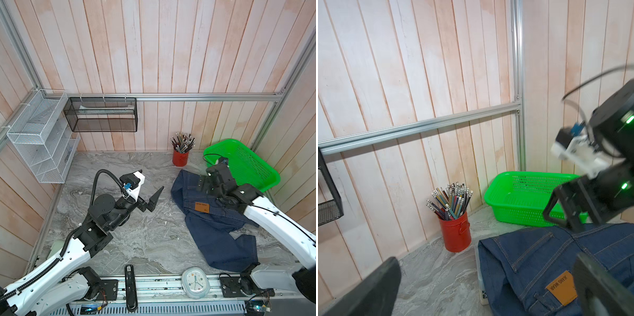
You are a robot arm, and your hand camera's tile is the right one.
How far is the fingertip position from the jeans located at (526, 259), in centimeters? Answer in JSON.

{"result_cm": 36.8}

